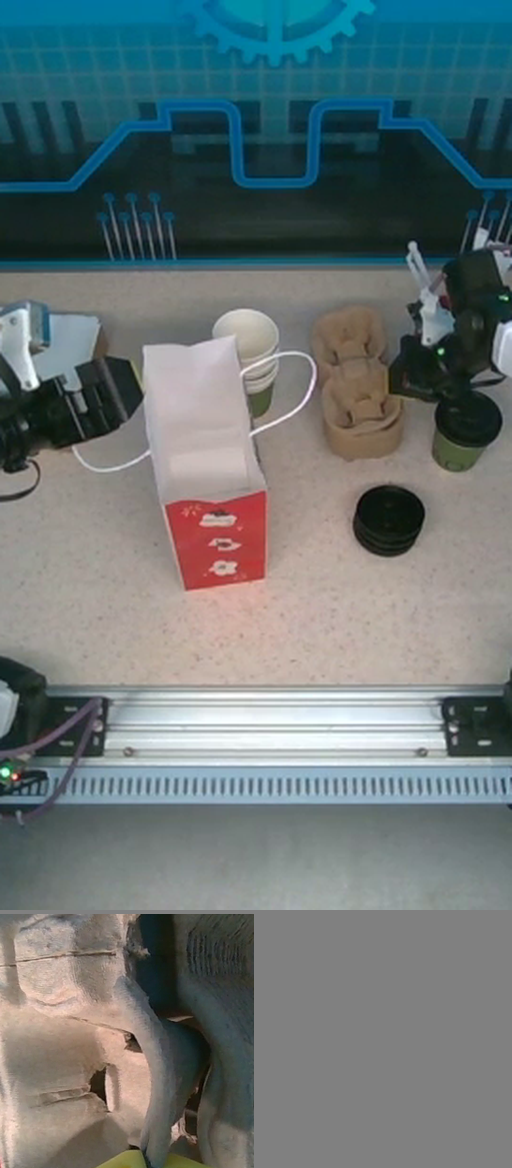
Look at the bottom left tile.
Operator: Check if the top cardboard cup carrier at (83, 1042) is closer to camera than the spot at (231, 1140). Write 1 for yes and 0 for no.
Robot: 0
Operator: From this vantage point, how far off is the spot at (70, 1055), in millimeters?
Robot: 153 millimeters
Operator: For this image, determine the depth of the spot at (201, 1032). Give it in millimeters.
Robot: 104 millimeters
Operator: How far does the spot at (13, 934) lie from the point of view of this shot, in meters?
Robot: 0.128 meters
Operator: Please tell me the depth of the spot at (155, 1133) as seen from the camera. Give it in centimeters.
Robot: 8.2 centimeters
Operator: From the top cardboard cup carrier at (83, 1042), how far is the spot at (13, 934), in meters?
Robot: 0.050 meters
